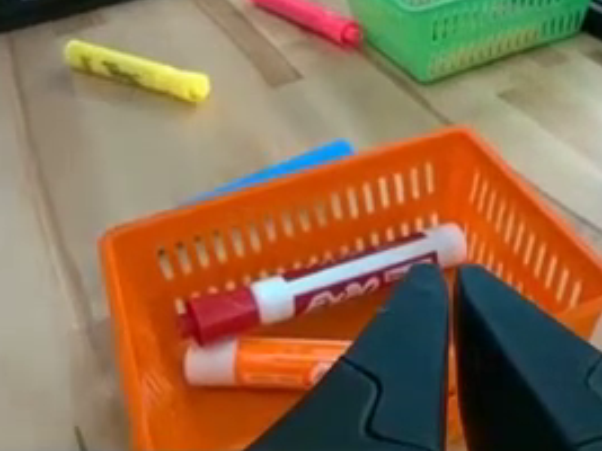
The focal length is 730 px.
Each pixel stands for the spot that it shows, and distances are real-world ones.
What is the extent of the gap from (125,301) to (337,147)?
6.15 inches

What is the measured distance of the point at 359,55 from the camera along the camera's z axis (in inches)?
19.02

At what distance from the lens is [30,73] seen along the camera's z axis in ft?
1.714

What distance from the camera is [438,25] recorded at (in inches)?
16.29

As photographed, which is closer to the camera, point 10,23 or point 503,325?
point 503,325

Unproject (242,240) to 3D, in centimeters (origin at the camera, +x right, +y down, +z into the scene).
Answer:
(-2.2, 0.5, 29.4)

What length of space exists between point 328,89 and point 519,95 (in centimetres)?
11.8

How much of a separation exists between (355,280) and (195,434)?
0.264ft

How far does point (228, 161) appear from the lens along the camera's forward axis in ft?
1.335

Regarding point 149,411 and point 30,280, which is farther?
point 30,280

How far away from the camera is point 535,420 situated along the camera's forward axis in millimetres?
67

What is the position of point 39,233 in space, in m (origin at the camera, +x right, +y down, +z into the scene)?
(-0.128, 0.003, 0.382)

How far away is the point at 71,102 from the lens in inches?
19.02

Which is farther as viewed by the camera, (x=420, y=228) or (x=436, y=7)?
(x=436, y=7)

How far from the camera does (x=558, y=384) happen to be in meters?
0.068

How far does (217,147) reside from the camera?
421 mm

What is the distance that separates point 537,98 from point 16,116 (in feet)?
1.056

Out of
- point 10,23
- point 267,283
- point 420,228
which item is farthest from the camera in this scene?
point 10,23

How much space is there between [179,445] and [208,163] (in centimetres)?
19.3

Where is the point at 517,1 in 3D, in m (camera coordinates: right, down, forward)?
(0.131, -0.135, 0.423)

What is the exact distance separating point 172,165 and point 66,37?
0.213 metres

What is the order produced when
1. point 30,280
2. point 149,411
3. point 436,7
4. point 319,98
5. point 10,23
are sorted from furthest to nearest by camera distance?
point 10,23 → point 319,98 → point 436,7 → point 30,280 → point 149,411

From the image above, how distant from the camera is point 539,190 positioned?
0.356 metres
